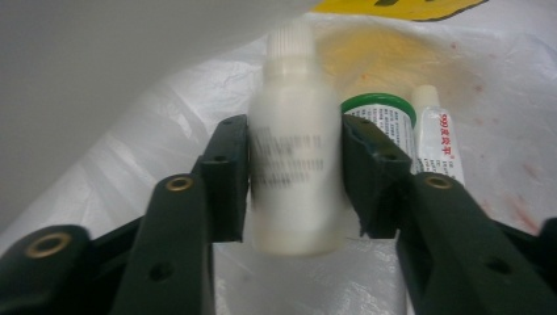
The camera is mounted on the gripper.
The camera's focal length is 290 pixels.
How wide does the hand have to open to take the small white bottle at (294, 114)?
3.1cm

I'm curious how long the small white bottle at (294, 114) is.
8.4cm

Give the depth of the small white bottle at (294, 114) relative to the camera.
9.1cm

